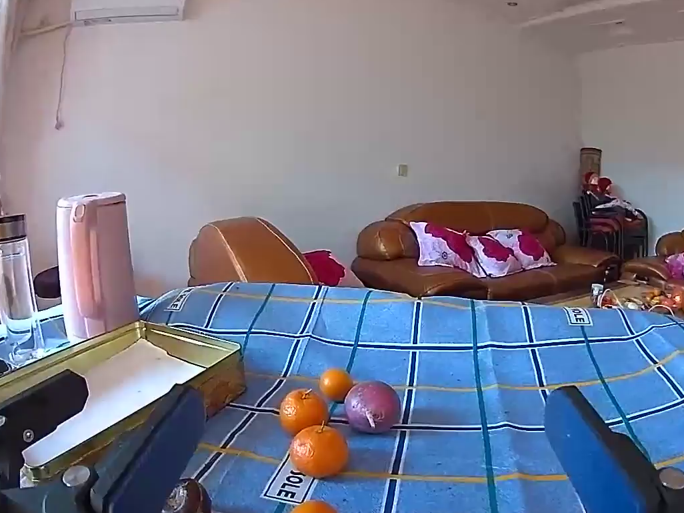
**How wide is the purple round fruit @ column 372, row 407 where the fingers would close on it (centimetres)?**
5 cm

**How far off is the purple round fruit @ column 372, row 407 from whoever took this picture (centimetres)?**
35 cm

